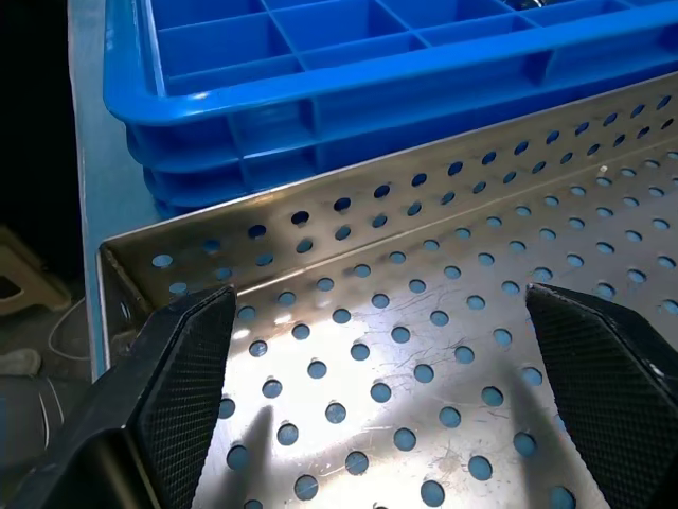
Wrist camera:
[request] How much distance separates the camera from pixel (243, 321)? [inches]
[reply] 5.6
[request] Which would the camera see as farther away: pixel (31, 414) or pixel (479, 306)?
[reply] pixel (31, 414)
[request] Using depth, how far is pixel (243, 321) from pixel (479, 306)? [inches]
[reply] 3.2
[request] Estimate how far pixel (462, 81) lies from pixel (31, 414) in the physical scene. [inches]
[reply] 14.4
[request] Of pixel (280, 108) and pixel (348, 28), which sits deeper in the scene?
[reply] pixel (348, 28)
